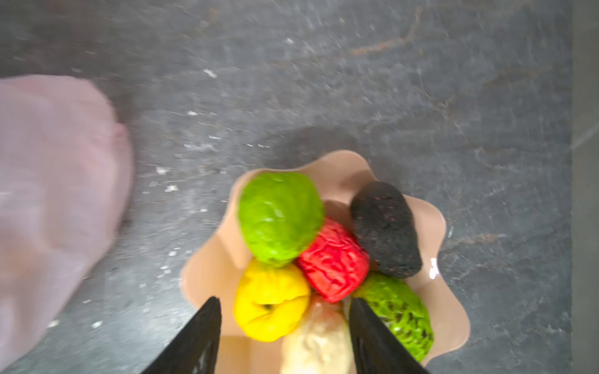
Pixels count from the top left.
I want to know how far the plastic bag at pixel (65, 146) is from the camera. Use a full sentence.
The z-distance from the camera to the plastic bag at pixel (65, 146) is 7 in.

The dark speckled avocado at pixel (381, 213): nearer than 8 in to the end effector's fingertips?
yes

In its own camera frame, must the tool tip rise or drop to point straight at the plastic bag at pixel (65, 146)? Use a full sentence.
To point straight at the plastic bag at pixel (65, 146), the robot's hand shifts in its camera picture up.

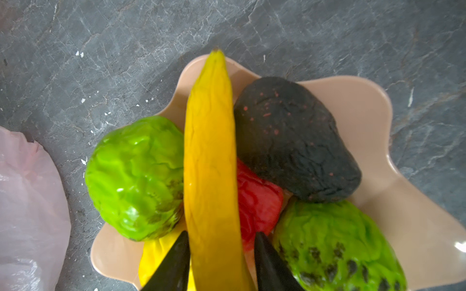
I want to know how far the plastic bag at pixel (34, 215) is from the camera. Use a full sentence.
The z-distance from the camera to the plastic bag at pixel (34, 215) is 7 in.

